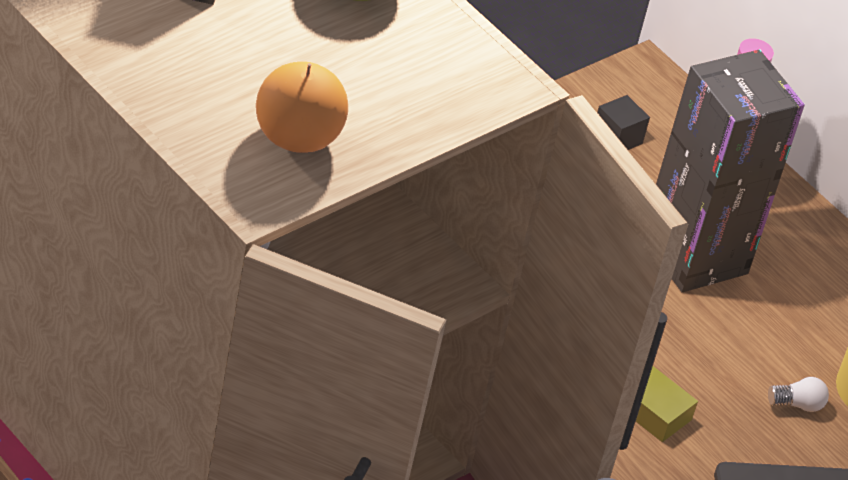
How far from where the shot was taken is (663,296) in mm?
2126

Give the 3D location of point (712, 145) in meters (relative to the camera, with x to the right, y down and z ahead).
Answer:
(0.238, -0.078, 2.516)

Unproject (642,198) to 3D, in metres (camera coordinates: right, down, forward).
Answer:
(0.150, -0.029, 2.094)

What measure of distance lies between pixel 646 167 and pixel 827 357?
0.256 meters

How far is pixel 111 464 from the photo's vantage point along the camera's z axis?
7.461 ft

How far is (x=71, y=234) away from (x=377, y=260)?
0.796 feet

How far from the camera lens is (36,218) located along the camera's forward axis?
87.36 inches

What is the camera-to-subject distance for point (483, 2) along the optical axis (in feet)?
13.712

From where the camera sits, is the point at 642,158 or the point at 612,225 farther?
the point at 642,158

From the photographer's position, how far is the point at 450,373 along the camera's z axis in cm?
239.1

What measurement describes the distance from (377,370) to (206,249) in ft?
0.468

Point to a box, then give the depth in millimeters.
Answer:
[727, 163], 2512 millimeters

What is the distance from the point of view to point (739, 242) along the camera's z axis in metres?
2.604

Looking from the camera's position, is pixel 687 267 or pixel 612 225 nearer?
pixel 612 225

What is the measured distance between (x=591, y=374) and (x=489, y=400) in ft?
0.551

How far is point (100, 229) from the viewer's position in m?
2.148

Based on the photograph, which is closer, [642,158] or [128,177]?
[128,177]

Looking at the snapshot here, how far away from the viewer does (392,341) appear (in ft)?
6.525
